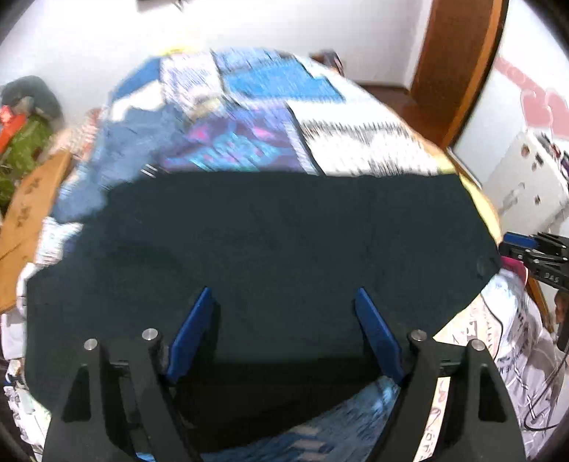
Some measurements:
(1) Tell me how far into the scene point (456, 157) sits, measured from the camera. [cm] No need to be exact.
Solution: 106 centimeters
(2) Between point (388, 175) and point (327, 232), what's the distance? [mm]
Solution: 133 millimeters
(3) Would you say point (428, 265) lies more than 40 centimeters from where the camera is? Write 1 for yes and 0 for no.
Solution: 0
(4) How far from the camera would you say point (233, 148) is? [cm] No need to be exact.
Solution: 28 centimeters
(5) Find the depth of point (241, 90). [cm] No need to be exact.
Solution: 36 centimeters
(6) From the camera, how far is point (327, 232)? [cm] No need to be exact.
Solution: 17 centimeters
